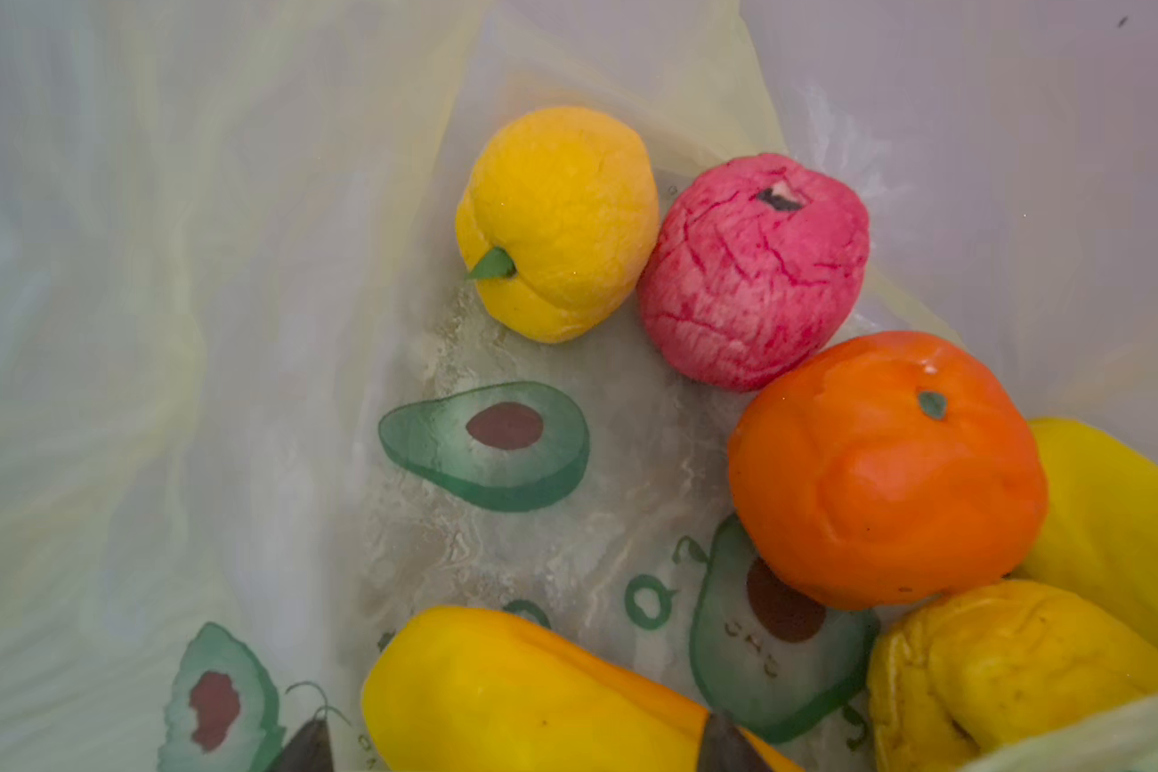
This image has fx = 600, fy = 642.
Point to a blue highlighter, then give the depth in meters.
There isn't a blue highlighter in this view.

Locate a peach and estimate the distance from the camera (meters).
(1012, 673), 0.14 m

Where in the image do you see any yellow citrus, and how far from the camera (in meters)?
(554, 219), 0.17 m

